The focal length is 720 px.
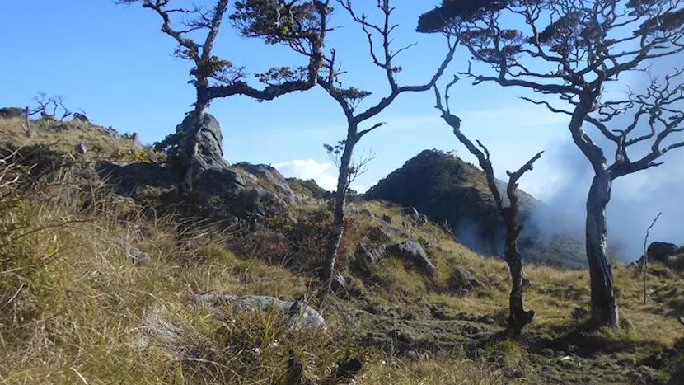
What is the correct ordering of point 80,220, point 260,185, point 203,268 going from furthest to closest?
point 260,185, point 203,268, point 80,220

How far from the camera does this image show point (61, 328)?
13.7ft

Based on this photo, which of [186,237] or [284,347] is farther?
[186,237]

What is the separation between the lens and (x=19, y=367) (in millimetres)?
3643

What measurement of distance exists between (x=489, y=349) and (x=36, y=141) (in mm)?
16473

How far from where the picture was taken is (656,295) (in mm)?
17264

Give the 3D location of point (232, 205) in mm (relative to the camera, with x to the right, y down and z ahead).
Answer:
(-2362, 293, 16047)

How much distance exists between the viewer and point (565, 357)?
1101 cm

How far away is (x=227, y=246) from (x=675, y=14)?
1105 centimetres

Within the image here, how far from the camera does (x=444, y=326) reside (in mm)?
12702

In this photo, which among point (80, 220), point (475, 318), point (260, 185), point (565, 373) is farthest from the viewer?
point (260, 185)

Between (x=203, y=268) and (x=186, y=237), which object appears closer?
(x=203, y=268)

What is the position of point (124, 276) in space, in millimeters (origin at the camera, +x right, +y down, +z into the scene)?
(-1468, 575, 5064)

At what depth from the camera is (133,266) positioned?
17.4 ft

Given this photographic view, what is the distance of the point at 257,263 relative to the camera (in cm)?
1150

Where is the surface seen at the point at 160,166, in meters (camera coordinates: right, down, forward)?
(-4.23, -0.61, 17.41)

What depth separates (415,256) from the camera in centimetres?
1674

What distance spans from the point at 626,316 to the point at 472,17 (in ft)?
24.6

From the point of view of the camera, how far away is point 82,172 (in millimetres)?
8131

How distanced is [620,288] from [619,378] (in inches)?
365

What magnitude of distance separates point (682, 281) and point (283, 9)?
39.6ft

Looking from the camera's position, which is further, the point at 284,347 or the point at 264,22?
the point at 264,22

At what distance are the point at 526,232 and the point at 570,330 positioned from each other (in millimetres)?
23422
